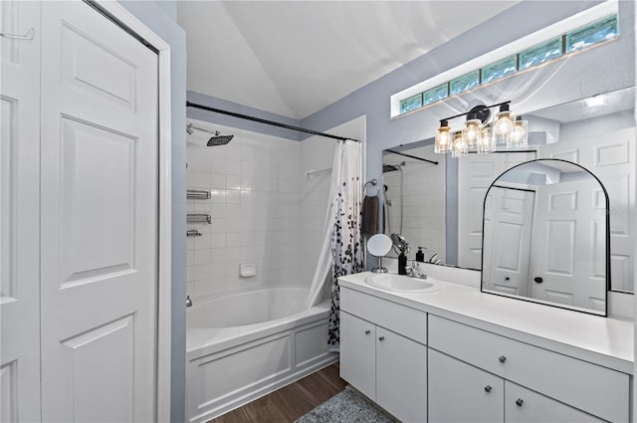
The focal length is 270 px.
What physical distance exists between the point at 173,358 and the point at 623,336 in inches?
76.9

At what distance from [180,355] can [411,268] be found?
62.0 inches

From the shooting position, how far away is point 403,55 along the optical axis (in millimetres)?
2074

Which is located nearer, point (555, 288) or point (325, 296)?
point (555, 288)

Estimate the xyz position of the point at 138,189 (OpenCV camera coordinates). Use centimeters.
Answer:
(-79, -10, 118)

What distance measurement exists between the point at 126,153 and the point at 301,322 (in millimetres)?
1659

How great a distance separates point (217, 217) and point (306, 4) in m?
2.01

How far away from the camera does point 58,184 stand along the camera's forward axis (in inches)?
35.5

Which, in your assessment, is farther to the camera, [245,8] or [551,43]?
[245,8]

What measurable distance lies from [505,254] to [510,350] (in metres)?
0.66

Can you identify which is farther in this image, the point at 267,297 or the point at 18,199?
the point at 267,297

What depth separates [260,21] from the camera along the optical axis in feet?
7.14

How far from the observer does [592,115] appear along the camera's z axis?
1312mm

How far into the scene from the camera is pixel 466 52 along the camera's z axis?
179 cm

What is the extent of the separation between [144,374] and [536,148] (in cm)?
229

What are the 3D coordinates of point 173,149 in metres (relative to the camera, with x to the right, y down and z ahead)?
(-0.73, -0.31, 1.36)

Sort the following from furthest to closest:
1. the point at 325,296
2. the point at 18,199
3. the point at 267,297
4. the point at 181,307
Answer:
the point at 267,297
the point at 325,296
the point at 181,307
the point at 18,199

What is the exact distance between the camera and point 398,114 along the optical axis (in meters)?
2.21

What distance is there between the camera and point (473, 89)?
1755 millimetres

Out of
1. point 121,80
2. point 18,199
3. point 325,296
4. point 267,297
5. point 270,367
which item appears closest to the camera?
point 18,199

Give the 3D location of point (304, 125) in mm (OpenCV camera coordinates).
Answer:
(-180, -1066, 3348)

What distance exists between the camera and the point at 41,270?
0.86 metres

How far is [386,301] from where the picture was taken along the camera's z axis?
1640 millimetres
